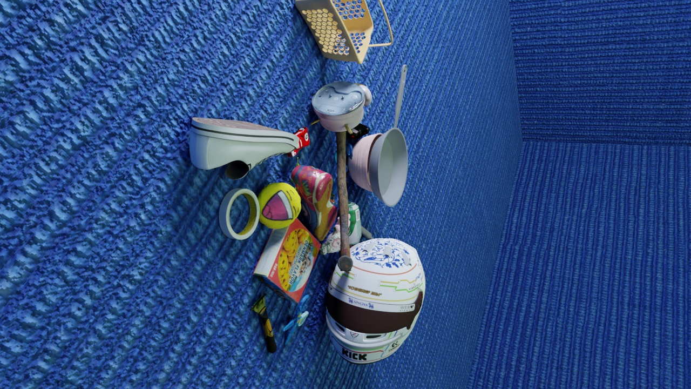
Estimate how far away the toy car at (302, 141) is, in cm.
104.6
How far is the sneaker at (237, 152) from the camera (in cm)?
86.4
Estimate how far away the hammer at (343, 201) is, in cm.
111.1
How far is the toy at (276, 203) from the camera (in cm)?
97.1
